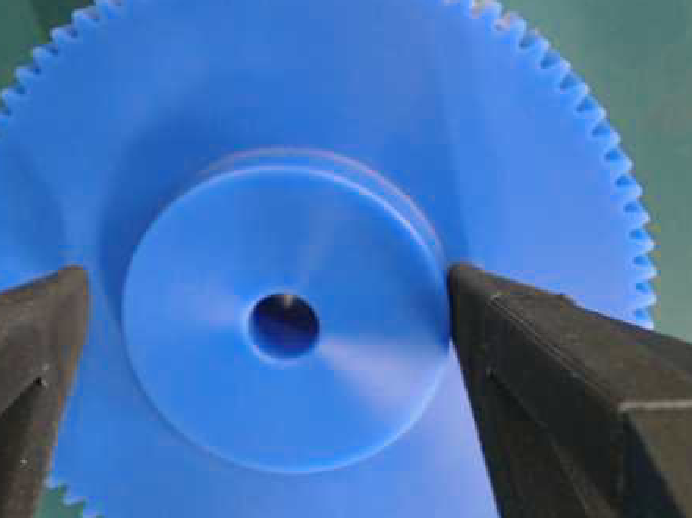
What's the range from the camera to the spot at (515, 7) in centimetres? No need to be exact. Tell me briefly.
The depth is 23 cm.
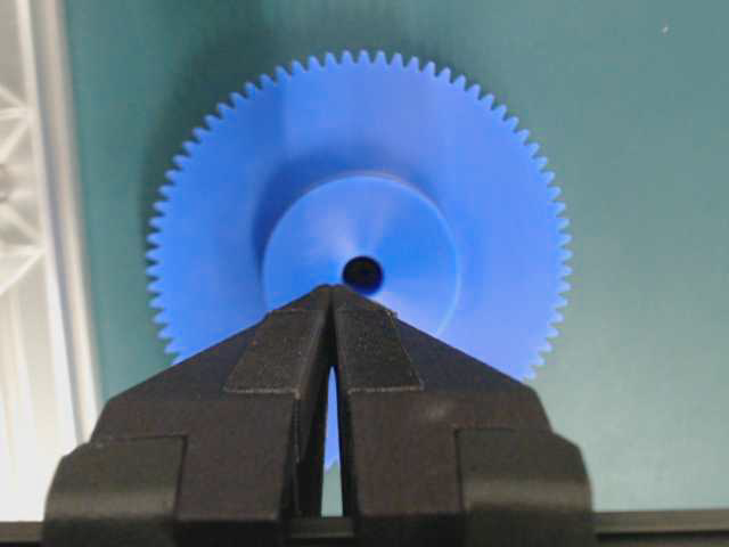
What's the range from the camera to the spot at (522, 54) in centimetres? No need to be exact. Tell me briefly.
The depth is 21 cm.
